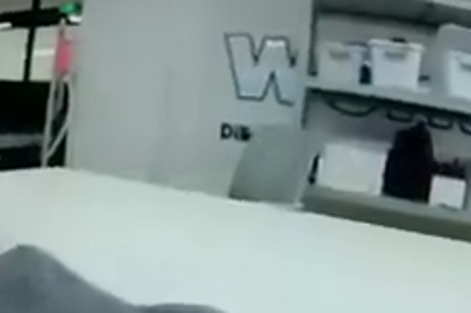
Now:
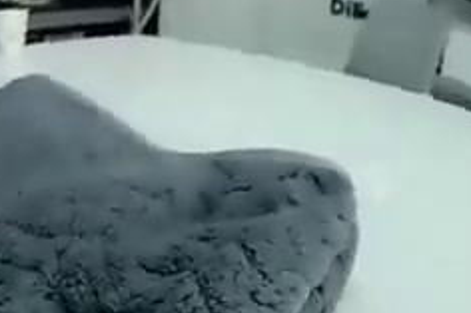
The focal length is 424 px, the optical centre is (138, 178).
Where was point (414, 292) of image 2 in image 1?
[222, 308]
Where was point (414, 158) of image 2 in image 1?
[247, 252]
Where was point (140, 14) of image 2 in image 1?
[50, 141]
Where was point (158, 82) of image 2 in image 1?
[80, 210]
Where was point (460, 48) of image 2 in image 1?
[333, 158]
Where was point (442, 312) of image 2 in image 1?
out of view
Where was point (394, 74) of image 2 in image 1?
[270, 190]
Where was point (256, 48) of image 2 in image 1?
[152, 172]
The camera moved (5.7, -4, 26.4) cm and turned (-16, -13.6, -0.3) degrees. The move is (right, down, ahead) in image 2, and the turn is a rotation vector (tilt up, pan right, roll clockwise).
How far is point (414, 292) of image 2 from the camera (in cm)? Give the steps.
In image 1: (222, 308)
Lens distortion: too large to triangulate
Estimated depth ≈ 18.6 cm
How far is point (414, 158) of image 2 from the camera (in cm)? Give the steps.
In image 1: (247, 252)
Lens distortion: too large to triangulate
Estimated depth ≈ 37.1 cm
